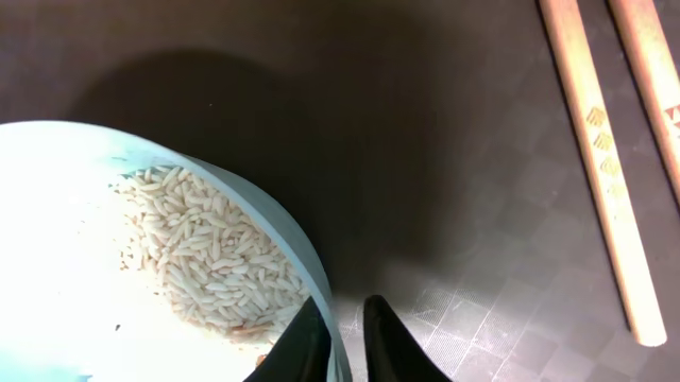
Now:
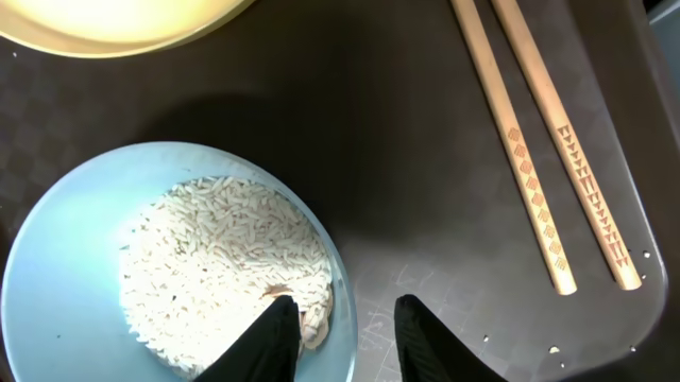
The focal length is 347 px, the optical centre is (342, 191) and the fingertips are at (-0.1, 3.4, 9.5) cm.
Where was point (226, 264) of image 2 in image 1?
[182, 288]
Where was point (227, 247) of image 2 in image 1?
[184, 265]
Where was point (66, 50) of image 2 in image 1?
out of view
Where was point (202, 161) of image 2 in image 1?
[138, 151]
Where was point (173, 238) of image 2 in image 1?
[115, 248]
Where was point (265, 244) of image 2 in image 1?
[234, 262]
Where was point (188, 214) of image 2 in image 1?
[133, 218]
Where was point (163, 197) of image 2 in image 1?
[99, 194]
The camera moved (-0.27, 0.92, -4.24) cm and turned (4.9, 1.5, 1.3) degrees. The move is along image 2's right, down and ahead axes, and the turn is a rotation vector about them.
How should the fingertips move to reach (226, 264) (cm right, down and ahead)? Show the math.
Same point in image 1: (182, 288)
Lens distortion: small
Corrected for the turn = (182, 288) rotated by (-4.9, -1.5, -1.3) degrees = (169, 326)
Parallax in y = 326 - 264 = 62 px
Pixels from centre = 326 - 191 = 135 px
Depth = (focal length * move down - pixels from centre * move ahead) / parallax = (347 * 0.92 - 135 * (-4.24)) / 62 = (319.24 - (-572.4)) / 62 = 891.64 / 62 = 14.4 cm
Right of the camera = (x - centre x) * depth / focal length = (226 - 342) * 14.4 / 347 = -4.8 cm
Down from the camera = (y - centre y) * depth / focal length = (264 - 191) * 14.4 / 347 = 3.0 cm
From the fingertips = (right, down, depth) - fingertips = (-4.8, 3.0, 14.4) - (-0.1, 3.4, 9.5) = (-4.7, -0.4, 4.9) cm
Would the fingertips close on that exact spot? no
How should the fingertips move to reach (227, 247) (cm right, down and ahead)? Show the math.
Same point in image 1: (184, 265)
Lens distortion: small
Corrected for the turn = (184, 265) rotated by (-4.9, -1.5, -1.3) degrees = (171, 302)
Parallax in x = 171 - 227 = -56 px
Pixels from centre = 171 - 342 = -171 px
Depth = (focal length * move right - pixels from centre * move ahead) / parallax = (347 * (-0.27) - (-171) * (-4.24)) / (-56) = (-93.69 - 725.04) / (-56) = -818.73 / (-56) = 14.6 cm
Right of the camera = (x - centre x) * depth / focal length = (227 - 342) * 14.6 / 347 = -4.8 cm
Down from the camera = (y - centre y) * depth / focal length = (247 - 191) * 14.6 / 347 = 2.4 cm
From the fingertips = (right, down, depth) - fingertips = (-4.8, 2.4, 14.6) - (-0.1, 3.4, 9.5) = (-4.7, -1.0, 5.1) cm
Would the fingertips close on that exact spot? no
